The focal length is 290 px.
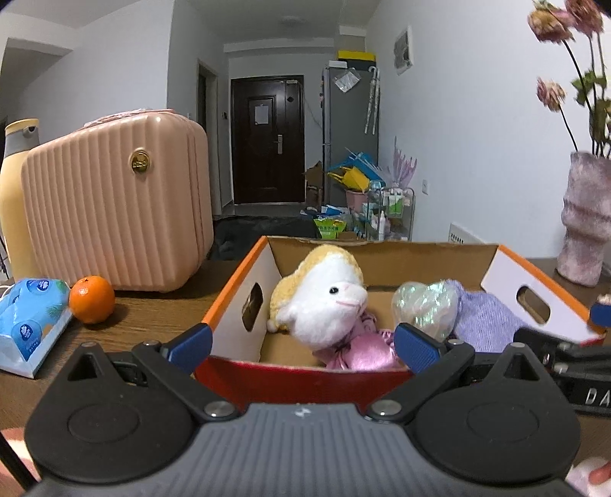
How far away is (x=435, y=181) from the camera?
150.5cm

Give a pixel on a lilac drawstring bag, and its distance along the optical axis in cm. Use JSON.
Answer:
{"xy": [485, 321], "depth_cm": 22.4}

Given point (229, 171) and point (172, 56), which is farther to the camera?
point (229, 171)

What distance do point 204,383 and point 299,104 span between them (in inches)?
183.33

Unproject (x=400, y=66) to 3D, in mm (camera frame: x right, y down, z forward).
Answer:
(747, -1456, 1764)

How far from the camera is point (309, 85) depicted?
12.964 feet

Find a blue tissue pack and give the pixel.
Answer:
(28, 325)

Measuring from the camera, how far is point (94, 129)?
257 millimetres

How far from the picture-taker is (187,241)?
33.7 cm

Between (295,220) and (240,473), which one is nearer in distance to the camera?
(240,473)

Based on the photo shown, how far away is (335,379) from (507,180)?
3.570 ft

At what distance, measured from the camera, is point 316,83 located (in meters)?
3.946

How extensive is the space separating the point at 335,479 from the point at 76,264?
434 mm

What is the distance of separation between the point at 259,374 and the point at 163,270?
238 millimetres

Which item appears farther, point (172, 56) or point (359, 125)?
point (359, 125)

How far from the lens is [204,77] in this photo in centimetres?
313.8

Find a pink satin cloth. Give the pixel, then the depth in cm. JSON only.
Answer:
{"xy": [363, 351], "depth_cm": 17.8}

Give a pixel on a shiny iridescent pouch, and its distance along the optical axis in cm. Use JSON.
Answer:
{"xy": [427, 306], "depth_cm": 23.7}

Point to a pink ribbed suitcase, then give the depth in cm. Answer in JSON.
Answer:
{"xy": [114, 202], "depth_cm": 29.0}

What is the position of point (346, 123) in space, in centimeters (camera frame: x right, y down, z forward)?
(42.1, -131.8, 262.1)

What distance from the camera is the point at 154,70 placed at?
1.944 metres

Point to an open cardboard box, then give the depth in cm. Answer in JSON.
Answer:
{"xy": [237, 301], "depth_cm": 23.2}

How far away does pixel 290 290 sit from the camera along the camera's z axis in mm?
264
